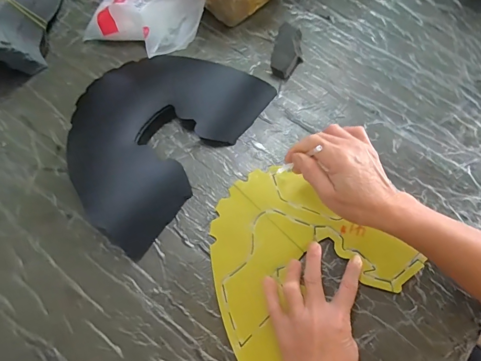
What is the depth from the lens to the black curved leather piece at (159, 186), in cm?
44.3
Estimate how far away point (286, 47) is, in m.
0.48
